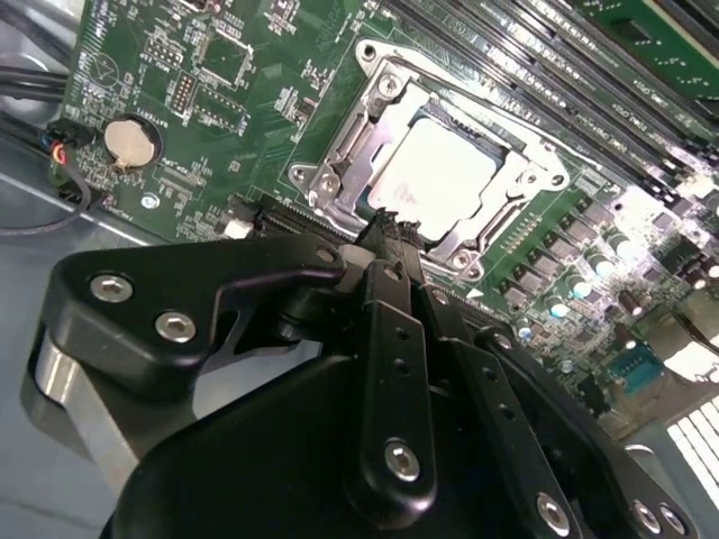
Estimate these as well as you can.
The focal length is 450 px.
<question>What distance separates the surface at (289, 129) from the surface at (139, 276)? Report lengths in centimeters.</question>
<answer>That's roughly 12.0 centimeters.</answer>
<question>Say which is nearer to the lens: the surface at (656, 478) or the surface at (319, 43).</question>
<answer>The closer one is the surface at (319, 43).</answer>
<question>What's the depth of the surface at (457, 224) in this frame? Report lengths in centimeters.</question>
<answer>It's roughly 19.3 centimeters from the lens.</answer>
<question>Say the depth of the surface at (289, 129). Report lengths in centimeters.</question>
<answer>18.0 centimeters.</answer>
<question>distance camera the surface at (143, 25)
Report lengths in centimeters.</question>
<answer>It's about 16.2 centimeters away.</answer>
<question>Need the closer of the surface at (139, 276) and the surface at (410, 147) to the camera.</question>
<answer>It's the surface at (139, 276).</answer>
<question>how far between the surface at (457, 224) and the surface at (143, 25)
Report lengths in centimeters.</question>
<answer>I get 14.4 centimeters.</answer>
